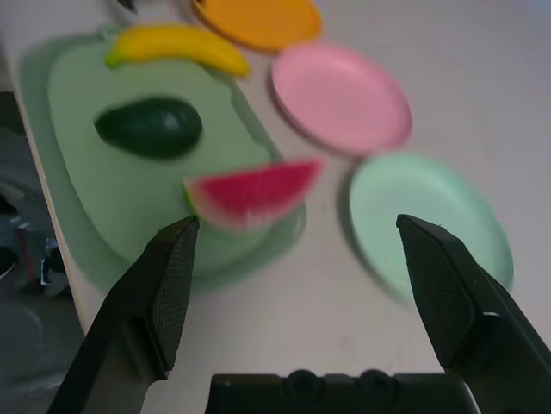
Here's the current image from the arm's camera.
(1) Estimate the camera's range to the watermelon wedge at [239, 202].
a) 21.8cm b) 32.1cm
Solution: b
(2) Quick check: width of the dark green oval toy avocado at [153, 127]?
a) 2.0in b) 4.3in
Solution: a
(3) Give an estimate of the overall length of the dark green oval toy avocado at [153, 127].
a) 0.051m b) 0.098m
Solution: b
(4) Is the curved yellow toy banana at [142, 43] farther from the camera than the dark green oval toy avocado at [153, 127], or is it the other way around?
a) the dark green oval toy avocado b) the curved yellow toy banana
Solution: b
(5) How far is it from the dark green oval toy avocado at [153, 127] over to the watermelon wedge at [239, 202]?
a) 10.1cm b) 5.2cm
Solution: a
